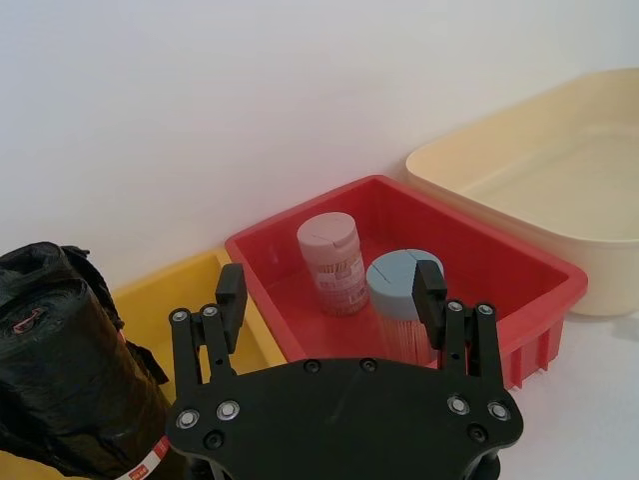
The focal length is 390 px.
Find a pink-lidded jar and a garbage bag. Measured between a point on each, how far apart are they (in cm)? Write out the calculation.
Pink-lidded jar: pixel (326, 237), depth ≈ 33.5 cm
Garbage bag: pixel (83, 404), depth ≈ 17.8 cm
Offset in the image plane ≈ 13.9 cm
Depth offset = 33.5 - 17.8 = 15.7 cm
Distance = √(offset in the image plane² + depth offset²) = √(13.9² + 15.7²) = 21.0 cm
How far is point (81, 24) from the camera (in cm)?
28.0
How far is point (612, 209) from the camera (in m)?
0.434
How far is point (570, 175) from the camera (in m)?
0.516
